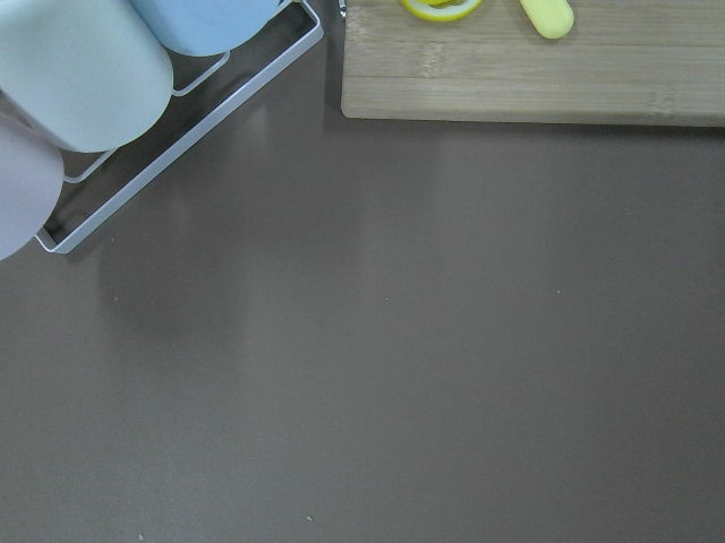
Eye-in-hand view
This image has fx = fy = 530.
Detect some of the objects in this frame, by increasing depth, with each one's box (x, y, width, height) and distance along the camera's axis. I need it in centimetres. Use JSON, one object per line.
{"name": "white cup", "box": [0, 0, 173, 152], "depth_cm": 22.2}
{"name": "white cup", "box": [0, 113, 63, 146], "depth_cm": 23.8}
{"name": "wooden cutting board", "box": [342, 0, 383, 127], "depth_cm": 30.9}
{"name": "white metal rack", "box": [36, 0, 288, 253], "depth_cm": 33.2}

